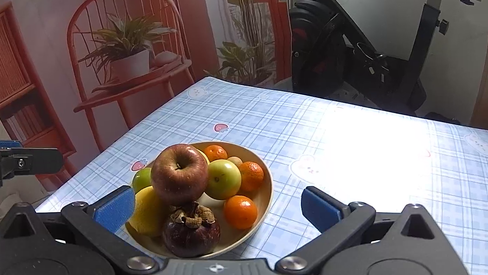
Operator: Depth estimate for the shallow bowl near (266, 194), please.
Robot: 298 mm
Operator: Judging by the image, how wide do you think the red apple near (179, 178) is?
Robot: 60 mm
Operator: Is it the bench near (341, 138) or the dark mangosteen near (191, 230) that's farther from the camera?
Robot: the bench
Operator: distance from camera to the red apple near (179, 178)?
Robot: 247 mm
